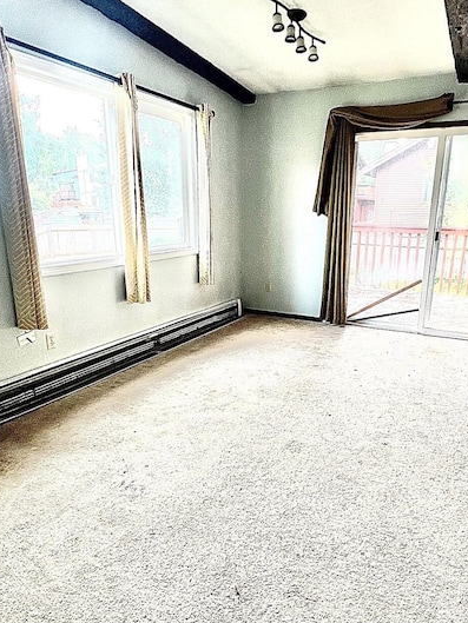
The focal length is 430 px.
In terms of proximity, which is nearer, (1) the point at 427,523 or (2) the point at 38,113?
(1) the point at 427,523

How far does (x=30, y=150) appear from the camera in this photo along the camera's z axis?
2836 millimetres

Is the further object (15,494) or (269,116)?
(269,116)

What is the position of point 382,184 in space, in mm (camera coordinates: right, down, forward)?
(1671, -1405, 4740)

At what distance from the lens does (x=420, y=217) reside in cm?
473

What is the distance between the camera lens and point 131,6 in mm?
3224

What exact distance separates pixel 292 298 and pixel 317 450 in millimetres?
2907

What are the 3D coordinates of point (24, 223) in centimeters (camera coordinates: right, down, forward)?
(-119, -50, 259)

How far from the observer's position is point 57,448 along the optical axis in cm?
230

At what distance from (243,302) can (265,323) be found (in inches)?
25.2

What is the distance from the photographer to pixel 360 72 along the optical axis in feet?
13.0

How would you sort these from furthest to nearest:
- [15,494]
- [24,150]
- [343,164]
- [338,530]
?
[343,164] → [24,150] → [15,494] → [338,530]

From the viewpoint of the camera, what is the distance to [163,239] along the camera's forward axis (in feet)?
13.4

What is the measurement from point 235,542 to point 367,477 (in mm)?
725

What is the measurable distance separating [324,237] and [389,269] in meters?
1.16

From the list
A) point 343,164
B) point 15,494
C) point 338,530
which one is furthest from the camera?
point 343,164

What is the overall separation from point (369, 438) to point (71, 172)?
8.64 ft

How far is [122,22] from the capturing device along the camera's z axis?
10.6 feet

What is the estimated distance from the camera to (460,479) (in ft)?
6.22

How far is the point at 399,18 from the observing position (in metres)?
3.00

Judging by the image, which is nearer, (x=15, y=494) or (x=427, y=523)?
(x=427, y=523)

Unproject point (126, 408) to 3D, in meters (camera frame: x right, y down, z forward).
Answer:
(-0.67, 0.62, 2.75)

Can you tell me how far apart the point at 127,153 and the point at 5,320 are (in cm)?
147
